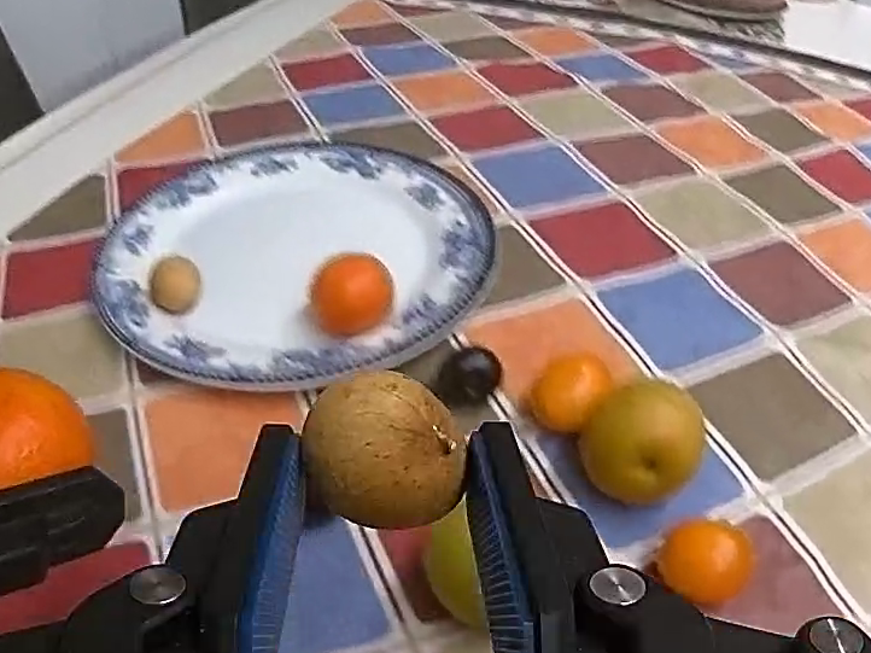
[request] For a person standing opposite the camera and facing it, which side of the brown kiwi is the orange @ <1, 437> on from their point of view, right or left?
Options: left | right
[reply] right
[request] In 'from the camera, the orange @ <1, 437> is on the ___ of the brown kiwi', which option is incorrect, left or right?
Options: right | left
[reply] right
